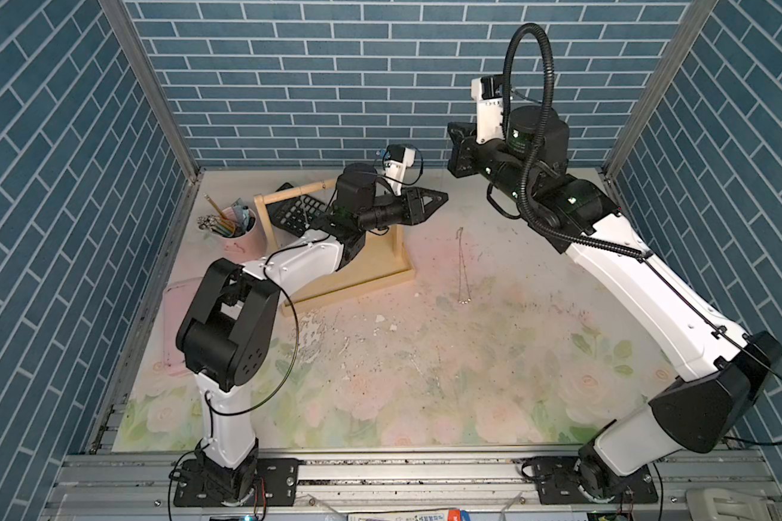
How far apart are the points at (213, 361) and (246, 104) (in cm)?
74.7
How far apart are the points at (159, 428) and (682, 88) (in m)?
1.29
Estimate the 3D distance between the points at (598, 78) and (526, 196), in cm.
68.1
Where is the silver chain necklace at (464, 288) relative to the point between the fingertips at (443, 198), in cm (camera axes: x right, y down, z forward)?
6.6, 20.3, 15.1
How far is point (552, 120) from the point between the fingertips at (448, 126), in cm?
22.1
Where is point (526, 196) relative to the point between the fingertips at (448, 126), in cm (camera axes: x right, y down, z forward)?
6.6, 12.0, -18.9
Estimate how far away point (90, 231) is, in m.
0.84
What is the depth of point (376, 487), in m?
0.76
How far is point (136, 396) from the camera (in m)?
0.85
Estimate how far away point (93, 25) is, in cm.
85.7
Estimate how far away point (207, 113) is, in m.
1.13
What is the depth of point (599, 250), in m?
0.49
